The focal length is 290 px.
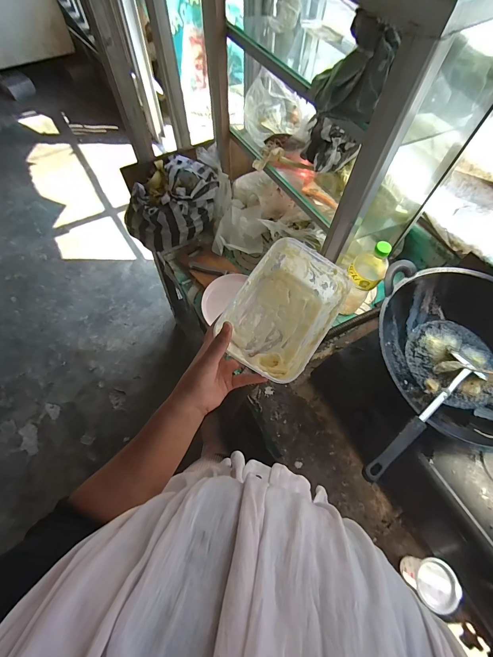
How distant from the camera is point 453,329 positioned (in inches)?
25.62

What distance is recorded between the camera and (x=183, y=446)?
395 millimetres

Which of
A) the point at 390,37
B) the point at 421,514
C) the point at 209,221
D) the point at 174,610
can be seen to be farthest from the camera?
the point at 209,221

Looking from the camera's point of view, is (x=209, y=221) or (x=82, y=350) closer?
(x=209, y=221)

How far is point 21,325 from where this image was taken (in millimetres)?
1653

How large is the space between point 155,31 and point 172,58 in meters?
0.06

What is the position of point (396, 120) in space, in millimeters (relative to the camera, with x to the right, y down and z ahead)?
(197, -273, 383)

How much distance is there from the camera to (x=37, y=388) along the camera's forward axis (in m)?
1.48

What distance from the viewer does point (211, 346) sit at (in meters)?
0.38

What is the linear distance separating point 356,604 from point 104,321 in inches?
66.75

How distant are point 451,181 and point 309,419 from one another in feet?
2.01

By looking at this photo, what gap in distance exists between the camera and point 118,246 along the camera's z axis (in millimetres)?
1896

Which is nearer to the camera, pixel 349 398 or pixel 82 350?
pixel 349 398

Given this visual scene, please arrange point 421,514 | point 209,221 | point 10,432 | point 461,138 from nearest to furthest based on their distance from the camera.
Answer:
1. point 461,138
2. point 421,514
3. point 209,221
4. point 10,432

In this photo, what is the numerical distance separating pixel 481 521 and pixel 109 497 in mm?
626

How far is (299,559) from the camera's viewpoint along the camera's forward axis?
229mm

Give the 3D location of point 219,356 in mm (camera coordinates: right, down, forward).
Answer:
(-35, 36, 376)

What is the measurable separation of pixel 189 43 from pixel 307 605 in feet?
9.66

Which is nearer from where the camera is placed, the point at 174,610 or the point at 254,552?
the point at 174,610

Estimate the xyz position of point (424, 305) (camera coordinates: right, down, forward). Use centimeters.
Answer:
(34.9, -4.6, 57.5)

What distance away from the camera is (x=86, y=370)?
4.915 feet

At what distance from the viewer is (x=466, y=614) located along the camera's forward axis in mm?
535

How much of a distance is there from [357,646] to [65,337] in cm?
176.8
